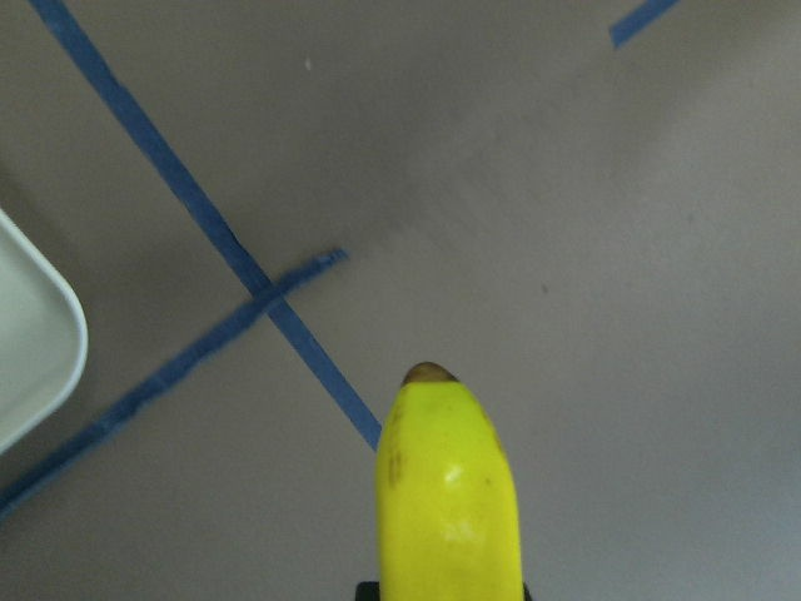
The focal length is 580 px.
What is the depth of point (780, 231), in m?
0.35
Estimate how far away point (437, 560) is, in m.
0.11
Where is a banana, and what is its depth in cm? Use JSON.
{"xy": [448, 531], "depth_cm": 10.9}
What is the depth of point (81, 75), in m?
0.22
